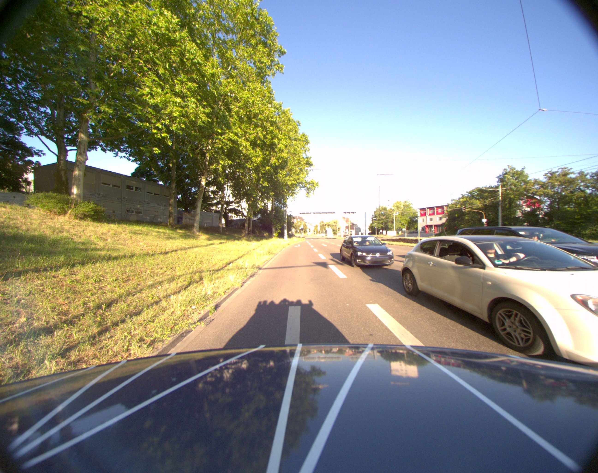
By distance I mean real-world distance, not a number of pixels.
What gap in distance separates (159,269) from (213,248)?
27.4ft

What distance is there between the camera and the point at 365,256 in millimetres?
8867

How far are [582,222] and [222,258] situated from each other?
164ft

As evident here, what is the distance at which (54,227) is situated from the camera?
8.78 meters

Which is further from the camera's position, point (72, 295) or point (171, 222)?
point (171, 222)

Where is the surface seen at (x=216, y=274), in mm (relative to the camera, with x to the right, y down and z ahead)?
(-3574, 1490, 8912)

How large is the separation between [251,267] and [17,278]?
277 inches

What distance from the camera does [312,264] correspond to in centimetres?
1166

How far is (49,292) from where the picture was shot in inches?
177

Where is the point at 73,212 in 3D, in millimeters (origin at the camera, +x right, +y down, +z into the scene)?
(-11269, -1310, 10422)

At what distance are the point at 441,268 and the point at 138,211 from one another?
3098 centimetres

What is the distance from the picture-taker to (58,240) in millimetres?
7505

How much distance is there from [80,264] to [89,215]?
687cm

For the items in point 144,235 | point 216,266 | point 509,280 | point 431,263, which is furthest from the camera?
point 144,235

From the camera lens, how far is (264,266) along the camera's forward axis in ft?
36.8

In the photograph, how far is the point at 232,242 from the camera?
73.9ft

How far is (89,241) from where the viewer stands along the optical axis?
8.62m

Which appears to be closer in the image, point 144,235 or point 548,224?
point 144,235

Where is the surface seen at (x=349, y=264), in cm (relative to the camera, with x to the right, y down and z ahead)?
(266, 139, 1141)

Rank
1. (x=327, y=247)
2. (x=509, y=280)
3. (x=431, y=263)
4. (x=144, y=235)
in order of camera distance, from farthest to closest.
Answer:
(x=327, y=247) > (x=144, y=235) > (x=431, y=263) > (x=509, y=280)

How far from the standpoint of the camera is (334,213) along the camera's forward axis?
138 feet

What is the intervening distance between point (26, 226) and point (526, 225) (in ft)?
208

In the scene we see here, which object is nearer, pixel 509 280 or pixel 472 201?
pixel 509 280
